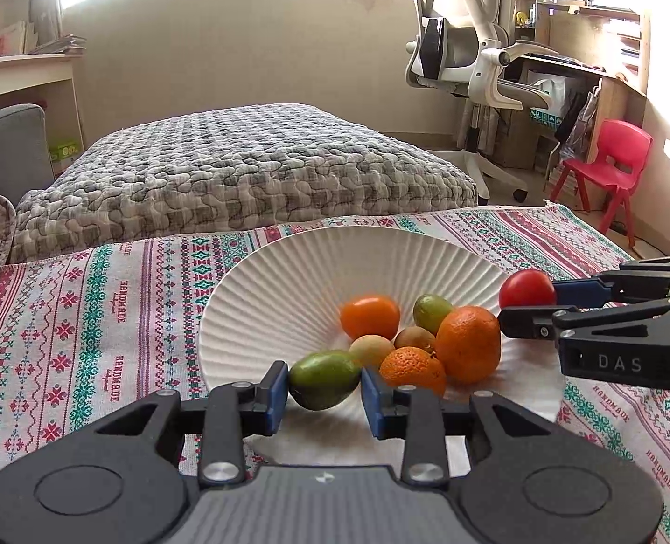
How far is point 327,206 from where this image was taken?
37.0cm

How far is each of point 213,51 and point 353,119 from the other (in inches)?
33.89

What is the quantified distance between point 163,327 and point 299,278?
0.335 ft

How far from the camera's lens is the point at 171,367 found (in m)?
0.196

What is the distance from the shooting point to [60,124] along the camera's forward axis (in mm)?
1195

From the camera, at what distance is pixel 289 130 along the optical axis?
46.7 centimetres

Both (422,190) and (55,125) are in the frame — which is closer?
(422,190)

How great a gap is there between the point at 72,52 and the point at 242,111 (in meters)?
1.171

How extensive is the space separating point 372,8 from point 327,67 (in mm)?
456

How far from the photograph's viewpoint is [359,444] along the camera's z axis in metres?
0.141

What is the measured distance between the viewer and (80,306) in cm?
21.3

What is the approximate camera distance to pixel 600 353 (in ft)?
0.331

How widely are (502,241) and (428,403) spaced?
1.069 feet

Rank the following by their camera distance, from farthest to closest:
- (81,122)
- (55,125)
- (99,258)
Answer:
1. (81,122)
2. (55,125)
3. (99,258)

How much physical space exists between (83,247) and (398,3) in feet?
6.691

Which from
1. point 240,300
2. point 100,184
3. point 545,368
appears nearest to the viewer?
point 545,368

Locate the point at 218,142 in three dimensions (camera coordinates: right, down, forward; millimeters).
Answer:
(-148, -167, 407)

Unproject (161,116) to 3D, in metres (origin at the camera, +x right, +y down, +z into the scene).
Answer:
(-0.866, -0.800, 1.478)

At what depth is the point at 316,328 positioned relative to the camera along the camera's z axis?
21.8 cm

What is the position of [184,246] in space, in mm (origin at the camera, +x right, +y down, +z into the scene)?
(-132, -23, 285)

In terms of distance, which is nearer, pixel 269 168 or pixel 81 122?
pixel 269 168

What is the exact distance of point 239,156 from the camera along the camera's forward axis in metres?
0.359

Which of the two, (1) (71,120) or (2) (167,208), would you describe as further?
(1) (71,120)
